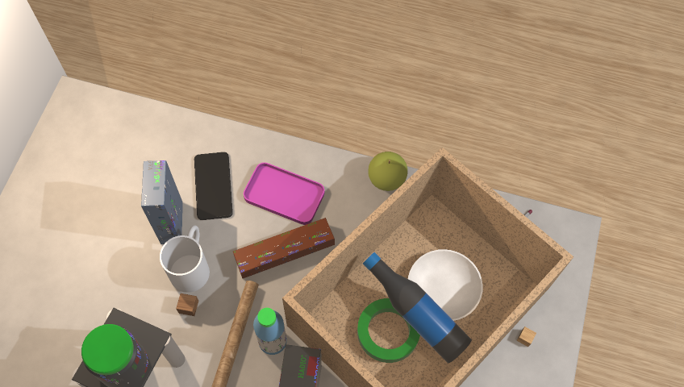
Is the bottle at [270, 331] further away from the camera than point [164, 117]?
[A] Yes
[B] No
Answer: B
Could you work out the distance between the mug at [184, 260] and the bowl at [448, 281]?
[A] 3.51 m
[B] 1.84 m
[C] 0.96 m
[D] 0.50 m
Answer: D
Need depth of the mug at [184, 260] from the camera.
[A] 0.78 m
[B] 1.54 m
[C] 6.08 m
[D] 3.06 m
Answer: B
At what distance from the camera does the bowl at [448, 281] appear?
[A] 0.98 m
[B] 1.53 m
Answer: B
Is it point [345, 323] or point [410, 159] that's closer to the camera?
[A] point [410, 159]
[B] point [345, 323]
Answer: B
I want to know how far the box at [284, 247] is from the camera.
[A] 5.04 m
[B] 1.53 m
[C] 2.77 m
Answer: B
